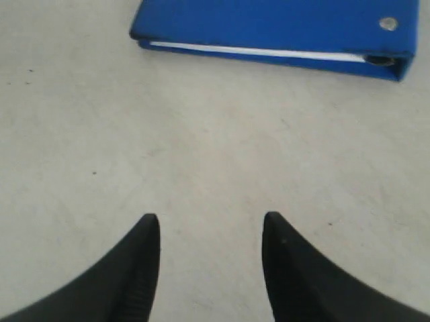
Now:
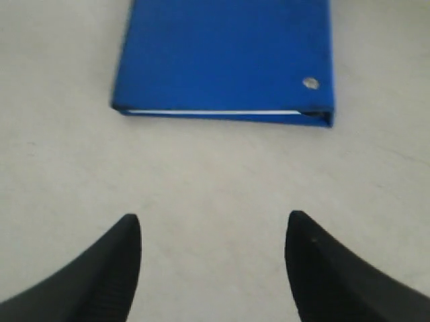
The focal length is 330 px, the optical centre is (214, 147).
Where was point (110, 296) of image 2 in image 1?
on the gripper
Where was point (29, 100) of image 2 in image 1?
[36, 21]
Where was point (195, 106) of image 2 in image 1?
[233, 40]
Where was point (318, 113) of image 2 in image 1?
[389, 59]
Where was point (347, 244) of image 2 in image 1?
[404, 225]
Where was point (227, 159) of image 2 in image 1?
[263, 110]
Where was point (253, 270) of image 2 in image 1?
hidden
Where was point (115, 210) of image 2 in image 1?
[126, 156]
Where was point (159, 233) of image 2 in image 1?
[175, 186]
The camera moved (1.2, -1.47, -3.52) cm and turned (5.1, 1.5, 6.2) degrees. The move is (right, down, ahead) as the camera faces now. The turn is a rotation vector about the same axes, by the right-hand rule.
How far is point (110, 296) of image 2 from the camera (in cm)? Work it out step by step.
Same point in image 1: it moves with the camera, so can't triangulate
Depth ≈ 8.8 cm
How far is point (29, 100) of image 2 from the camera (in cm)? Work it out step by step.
Same point in image 1: (36, 21)
Lens distortion: small
Corrected for the turn = (36, 21) rotated by (-5.1, -1.5, -6.2) degrees = (19, 72)
Disparity in y = 72 - 100 = -28 px
Pixels from centre = 72 - 147 = -75 px
Depth = (focal length · move down - pixels from centre · move ahead) / disparity = (330 · (-1.47) - (-75) · (-3.52)) / (-28) = (-485.1 - 264) / (-28) = -749.1 / (-28) = 26.8 cm
